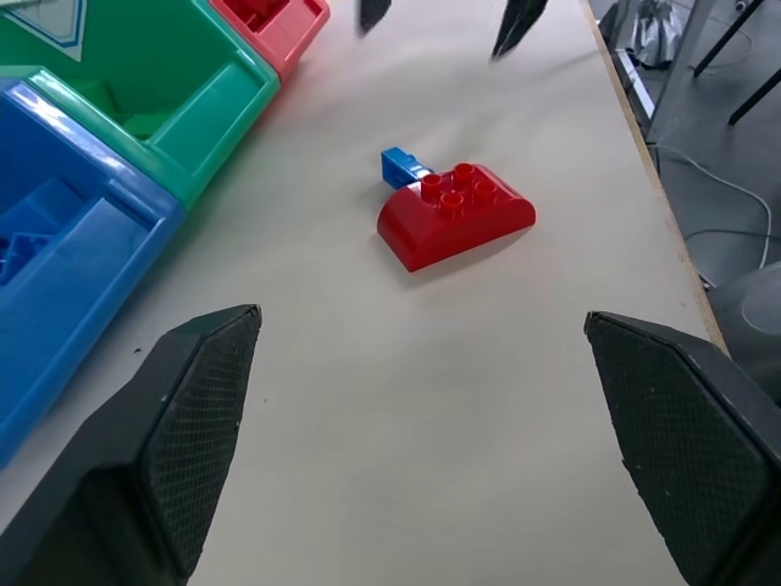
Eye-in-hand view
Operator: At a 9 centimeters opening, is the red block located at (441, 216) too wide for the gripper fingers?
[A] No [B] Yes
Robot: A
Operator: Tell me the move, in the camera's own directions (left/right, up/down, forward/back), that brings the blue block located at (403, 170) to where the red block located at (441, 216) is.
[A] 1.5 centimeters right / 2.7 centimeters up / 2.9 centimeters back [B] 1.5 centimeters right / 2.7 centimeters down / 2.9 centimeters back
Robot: B
